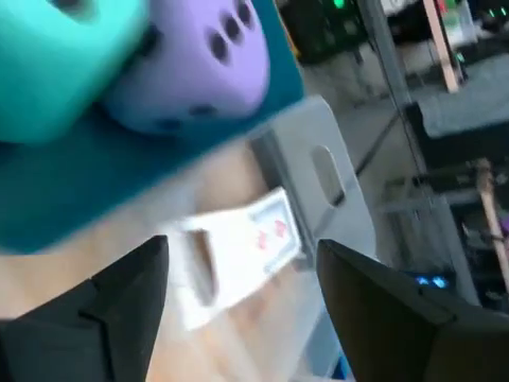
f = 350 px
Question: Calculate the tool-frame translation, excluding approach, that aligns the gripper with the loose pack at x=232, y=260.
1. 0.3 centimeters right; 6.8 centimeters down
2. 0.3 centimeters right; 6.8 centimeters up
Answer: 1

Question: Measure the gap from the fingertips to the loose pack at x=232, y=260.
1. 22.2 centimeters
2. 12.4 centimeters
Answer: 2

